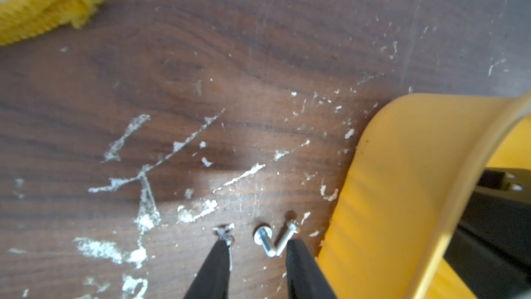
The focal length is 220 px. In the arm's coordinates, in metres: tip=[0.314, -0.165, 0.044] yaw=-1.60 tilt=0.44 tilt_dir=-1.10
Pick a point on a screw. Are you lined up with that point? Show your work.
Screw: at (262, 234)
Where the gripper would land: (233, 208)
Gap right in the image: about 0.017 m
Gap up in the image: about -0.021 m
Image right, in the arm's axes = (cos(yaw), sin(yaw)) = (cos(-1.60), sin(-1.60)) = (-0.029, -1.000)
Image up, in the arm's axes = (-sin(yaw), cos(yaw)) = (1.000, -0.029)
Move = gap right * image right + gap up * image up = 0.017 * (-0.029, -1.000) + (-0.021) * (1.000, -0.029) = (-0.021, -0.016) m
Target = tip + move = (0.314, -0.165) + (-0.021, -0.016) = (0.293, -0.181) m
Distance to move = sqrt((-0.021)^2 + (-0.016)^2) = 0.026 m
Lined up (within 0.02 m)? 0.026 >= 0.02, so no
